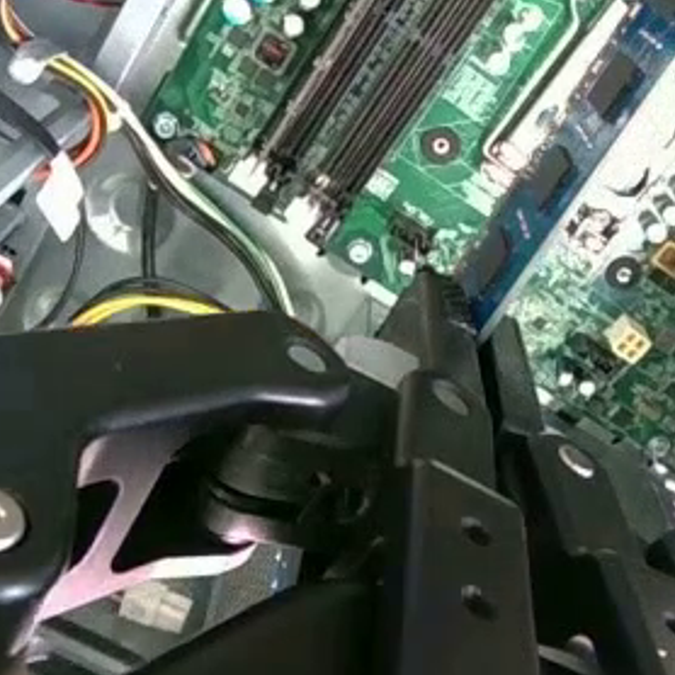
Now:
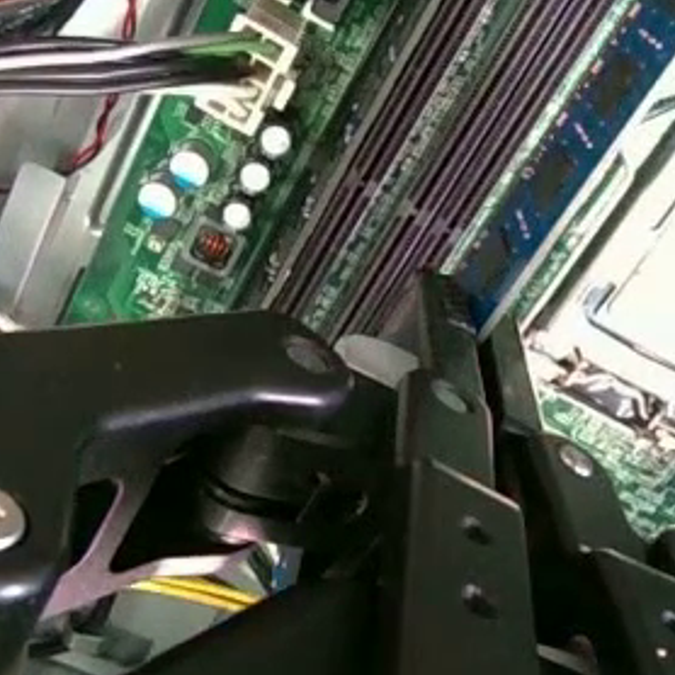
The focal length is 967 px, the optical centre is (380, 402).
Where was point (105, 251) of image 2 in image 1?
[189, 53]
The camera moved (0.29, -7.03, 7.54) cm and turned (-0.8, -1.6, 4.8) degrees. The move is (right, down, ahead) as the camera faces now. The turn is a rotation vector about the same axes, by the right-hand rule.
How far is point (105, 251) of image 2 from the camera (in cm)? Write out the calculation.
Match in image 1: (189, 53)
Lens distortion: small
Without the rotation = (189, 53) rotated by (0.8, 1.6, -4.8) degrees = (187, 56)
Parallax in y = 56 - 251 = -195 px
Pixels from centre = 56 - 402 = -346 px
Depth = (focal length * move down - pixels from centre * move ahead) / parallax = (967 * (-7.03) - (-346) * 7.54) / (-195) = (-6798.01 - (-2608.84)) / (-195) = -4189.17 / (-195) = 21.5 cm
